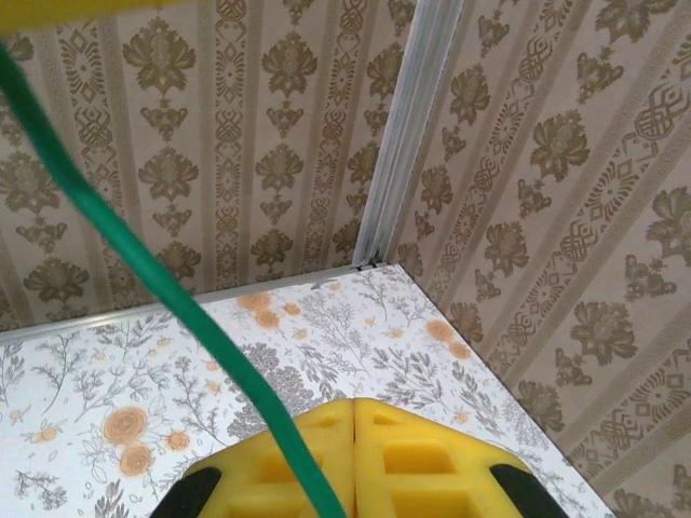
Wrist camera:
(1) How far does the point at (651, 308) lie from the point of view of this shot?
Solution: The depth of the point at (651, 308) is 38.0 cm.
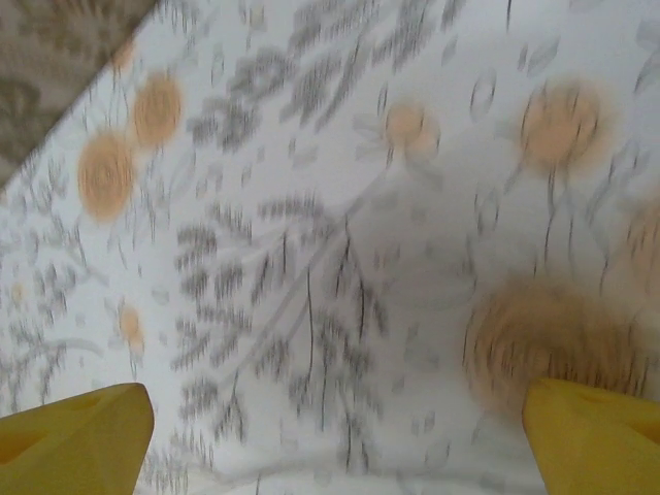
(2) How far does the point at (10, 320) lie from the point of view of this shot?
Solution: The depth of the point at (10, 320) is 21.9 cm.
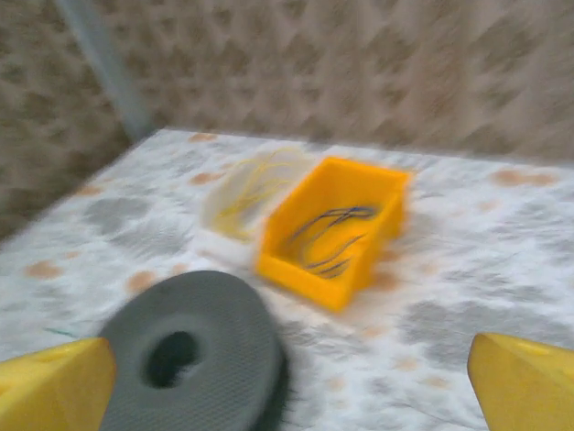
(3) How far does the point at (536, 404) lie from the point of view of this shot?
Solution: The depth of the point at (536, 404) is 7.0 cm.
